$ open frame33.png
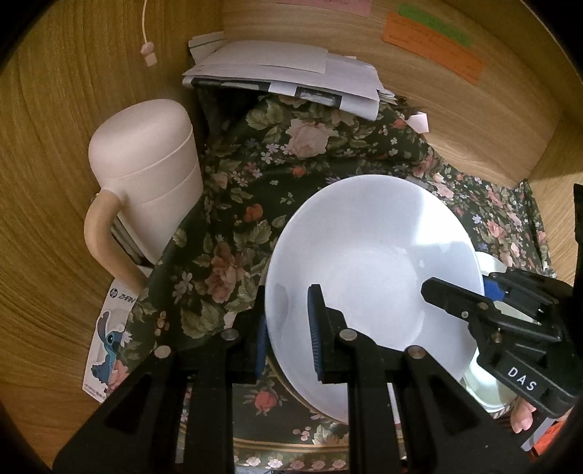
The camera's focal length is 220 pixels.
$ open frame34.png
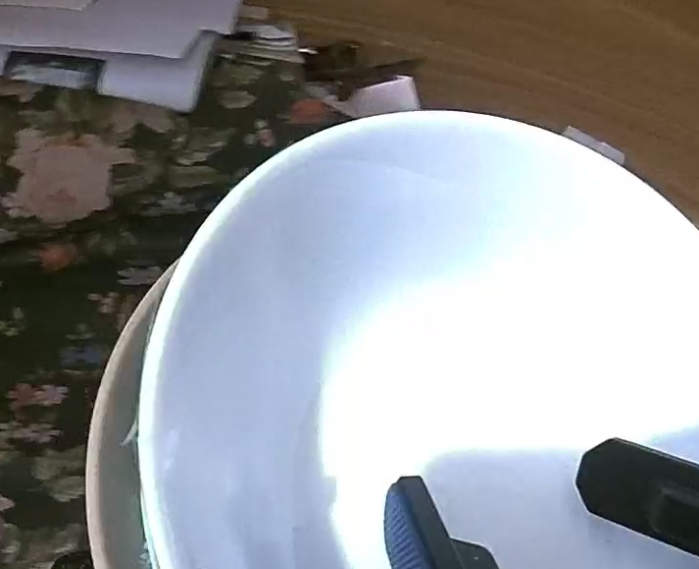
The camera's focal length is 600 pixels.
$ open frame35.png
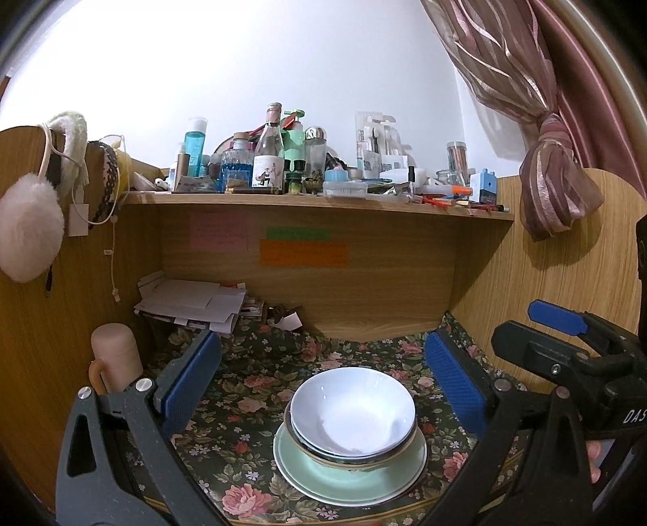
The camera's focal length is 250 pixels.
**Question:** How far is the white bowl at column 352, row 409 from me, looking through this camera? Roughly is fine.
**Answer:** ~289mm

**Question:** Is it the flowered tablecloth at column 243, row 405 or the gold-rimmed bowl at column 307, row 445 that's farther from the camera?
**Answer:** the flowered tablecloth

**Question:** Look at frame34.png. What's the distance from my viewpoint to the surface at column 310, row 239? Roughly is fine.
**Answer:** ~127mm

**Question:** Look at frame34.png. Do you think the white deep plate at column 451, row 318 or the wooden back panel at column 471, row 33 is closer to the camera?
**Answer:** the white deep plate

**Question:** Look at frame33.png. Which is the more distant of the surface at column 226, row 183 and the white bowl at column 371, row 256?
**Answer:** the surface at column 226, row 183

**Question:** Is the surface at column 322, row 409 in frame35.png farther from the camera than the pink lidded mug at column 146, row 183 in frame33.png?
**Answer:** yes

